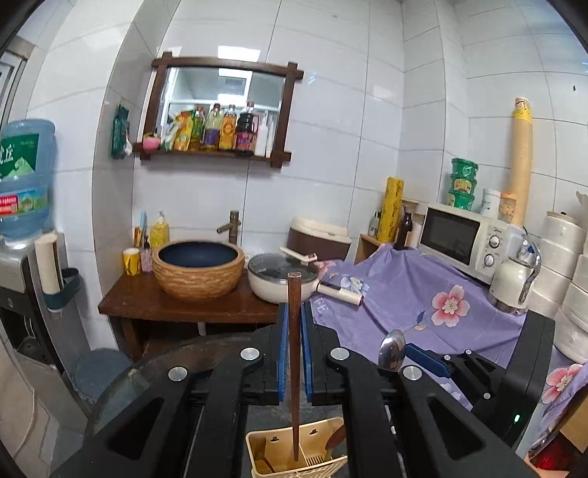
As the crow flies, the cream plastic utensil holder at 283,444 to the ladle at 392,348 is 236mm.
A straight line from pixel 247,316 to the woven basin at 198,269 would be 231mm long.
From where the picture was taken, the cream plastic utensil holder at 283,444 is about 246mm away.
Of the ladle at 392,348 and the wooden stand at 181,304, the lower depth value goes to the ladle.
